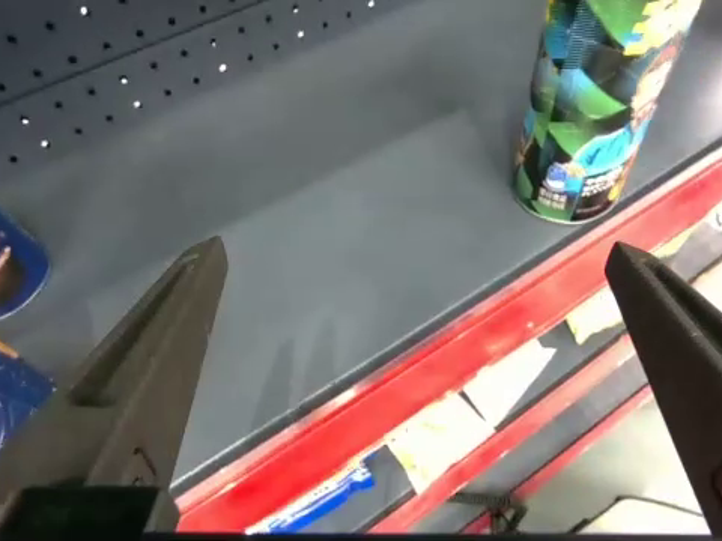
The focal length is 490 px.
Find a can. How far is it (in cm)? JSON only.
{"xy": [612, 39], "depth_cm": 21.0}
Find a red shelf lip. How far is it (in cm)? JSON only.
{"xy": [251, 489], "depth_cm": 24.0}
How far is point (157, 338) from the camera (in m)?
0.090
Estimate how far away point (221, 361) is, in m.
0.267
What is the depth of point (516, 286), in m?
0.280
